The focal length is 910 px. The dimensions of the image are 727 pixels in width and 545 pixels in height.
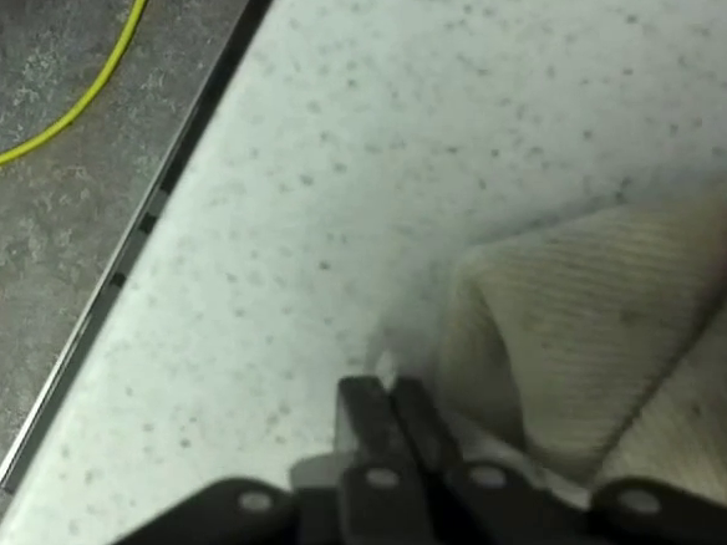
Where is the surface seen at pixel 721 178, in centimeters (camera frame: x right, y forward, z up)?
(6.2, 17.6, 1.6)

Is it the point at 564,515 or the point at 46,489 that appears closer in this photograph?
the point at 564,515

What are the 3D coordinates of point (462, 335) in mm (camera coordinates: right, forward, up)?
(18, 175, -12)

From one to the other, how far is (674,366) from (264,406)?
74mm

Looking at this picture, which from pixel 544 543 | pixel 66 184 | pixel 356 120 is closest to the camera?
pixel 544 543

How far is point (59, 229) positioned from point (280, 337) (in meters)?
0.91

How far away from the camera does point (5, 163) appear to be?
3.276 ft

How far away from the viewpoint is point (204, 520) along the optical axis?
0.11 metres

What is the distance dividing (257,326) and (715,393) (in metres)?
0.08

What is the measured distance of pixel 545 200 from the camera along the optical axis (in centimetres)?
17.5

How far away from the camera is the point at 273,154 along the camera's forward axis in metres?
0.17

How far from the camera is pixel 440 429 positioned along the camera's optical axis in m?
0.15

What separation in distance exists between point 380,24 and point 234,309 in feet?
0.19

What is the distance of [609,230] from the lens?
0.17 meters

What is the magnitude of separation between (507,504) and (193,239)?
0.08 meters

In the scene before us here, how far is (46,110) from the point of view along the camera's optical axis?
99.4 centimetres

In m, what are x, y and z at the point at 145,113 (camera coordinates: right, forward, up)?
(-0.244, 1.007, 0.178)

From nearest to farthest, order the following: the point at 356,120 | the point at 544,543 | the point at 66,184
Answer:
the point at 544,543
the point at 356,120
the point at 66,184

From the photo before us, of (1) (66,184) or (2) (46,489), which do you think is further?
(1) (66,184)

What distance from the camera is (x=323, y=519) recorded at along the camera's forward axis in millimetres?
125

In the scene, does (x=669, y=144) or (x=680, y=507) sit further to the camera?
(x=669, y=144)

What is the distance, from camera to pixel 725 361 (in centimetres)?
17.1
